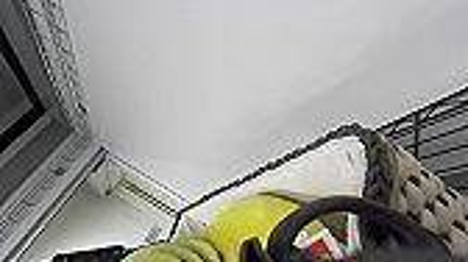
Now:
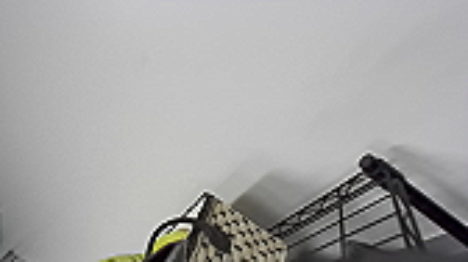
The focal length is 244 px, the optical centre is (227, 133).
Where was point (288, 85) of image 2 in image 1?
out of view
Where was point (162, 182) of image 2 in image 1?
[262, 55]
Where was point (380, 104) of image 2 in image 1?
out of view
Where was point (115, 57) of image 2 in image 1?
out of view
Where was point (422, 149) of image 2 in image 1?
out of view
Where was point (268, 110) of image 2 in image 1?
out of view
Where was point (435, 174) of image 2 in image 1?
out of view
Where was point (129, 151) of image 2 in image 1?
[218, 12]
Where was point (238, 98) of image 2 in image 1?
out of view
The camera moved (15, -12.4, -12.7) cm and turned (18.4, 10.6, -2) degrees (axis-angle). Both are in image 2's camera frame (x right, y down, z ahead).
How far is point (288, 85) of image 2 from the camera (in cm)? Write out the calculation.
In image 1: out of view, so can't triangulate
Depth by eye ≈ 40.9 cm
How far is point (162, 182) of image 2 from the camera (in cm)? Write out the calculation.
In image 1: (262, 55)
Lens distortion: small
Corrected for the turn = (262, 55) rotated by (-18.4, -10.6, 2) degrees = (217, 137)
Parallax in x = 217 - 162 = 55 px
Pixels from centre = 217 - 227 = -10 px
Depth = (focal length · move right - pixels from centre · move ahead) / parallax = (244 · 15 - (-10) · (-12.7)) / 55 = (3660 - 127) / 55 = 3533 / 55 = 64.2 cm
